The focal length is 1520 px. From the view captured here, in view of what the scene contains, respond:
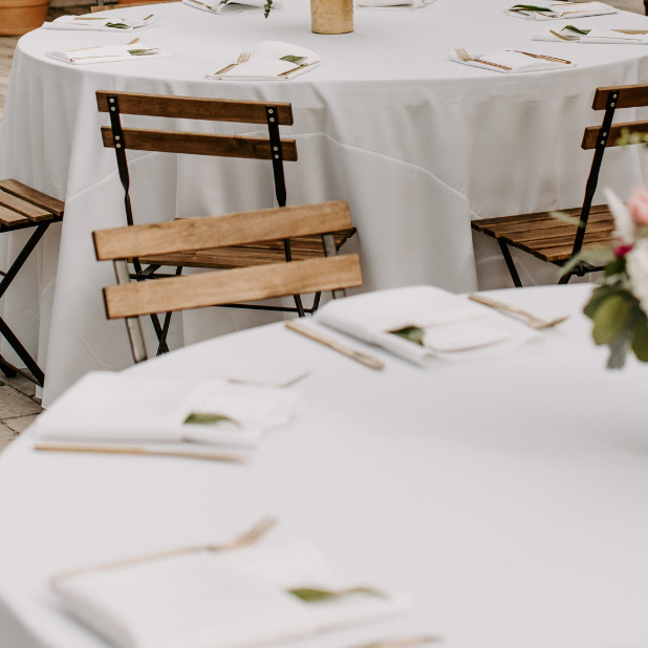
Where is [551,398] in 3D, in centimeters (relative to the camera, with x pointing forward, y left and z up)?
(214, -32, -10)

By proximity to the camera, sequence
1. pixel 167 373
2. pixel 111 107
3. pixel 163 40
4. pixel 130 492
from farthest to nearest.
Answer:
1. pixel 163 40
2. pixel 111 107
3. pixel 167 373
4. pixel 130 492

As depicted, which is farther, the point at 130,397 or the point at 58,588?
the point at 130,397

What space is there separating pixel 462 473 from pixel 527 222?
7.74ft

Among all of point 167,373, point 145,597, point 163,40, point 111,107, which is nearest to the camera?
point 145,597

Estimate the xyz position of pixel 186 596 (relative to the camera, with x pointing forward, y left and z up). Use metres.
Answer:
(1.59, 0.14, -0.28)

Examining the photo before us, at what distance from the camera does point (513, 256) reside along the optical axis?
4.45m

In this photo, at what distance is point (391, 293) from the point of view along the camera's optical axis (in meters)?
2.54

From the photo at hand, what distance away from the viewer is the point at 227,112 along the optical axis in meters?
3.77

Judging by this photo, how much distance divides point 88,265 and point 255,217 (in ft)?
4.75

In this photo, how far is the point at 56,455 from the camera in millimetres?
1997

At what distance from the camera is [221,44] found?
187 inches

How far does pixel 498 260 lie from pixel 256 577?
2.87 metres

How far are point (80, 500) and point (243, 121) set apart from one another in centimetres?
202

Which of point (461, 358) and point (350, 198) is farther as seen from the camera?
point (350, 198)

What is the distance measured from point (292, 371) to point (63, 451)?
1.30 feet

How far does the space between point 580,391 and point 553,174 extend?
87.8 inches

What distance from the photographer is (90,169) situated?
4218mm

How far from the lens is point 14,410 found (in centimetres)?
438

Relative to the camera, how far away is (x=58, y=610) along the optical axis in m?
1.61

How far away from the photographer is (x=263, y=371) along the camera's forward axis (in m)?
2.26

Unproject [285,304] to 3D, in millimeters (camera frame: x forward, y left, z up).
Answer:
(4127, 104, 53)

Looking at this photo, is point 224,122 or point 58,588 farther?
point 224,122
